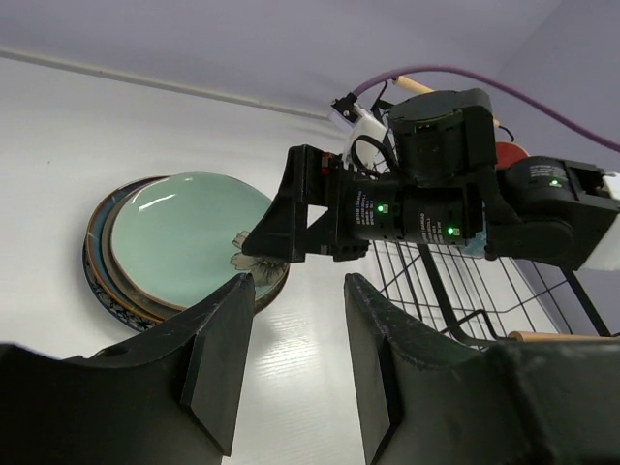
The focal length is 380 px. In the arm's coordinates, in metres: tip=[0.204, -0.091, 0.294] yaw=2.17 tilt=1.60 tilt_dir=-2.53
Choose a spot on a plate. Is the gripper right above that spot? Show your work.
Plate: pixel (179, 232)
Where the gripper would land: (172, 438)
Offset right in the image ≈ -0.045 m
Offset up in the image ≈ 0.210 m
Image right, in the arm's axes = (cos(yaw), sin(yaw)) = (cos(2.17), sin(2.17)) = (-0.564, 0.826)
Image up, in the arm's axes = (-sin(yaw), cos(yaw)) = (-0.826, -0.564)
Move = offset right * image right + offset up * image up = -0.045 * (-0.564, 0.826) + 0.210 * (-0.826, -0.564) = (-0.148, -0.156) m
New position = tip + move = (0.204, -0.091) + (-0.148, -0.156) = (0.056, -0.247) m
Length of the move = sqrt((-0.148)^2 + (-0.156)^2) = 0.215 m
Lined up (within 0.02 m)? 0.215 >= 0.02, so no
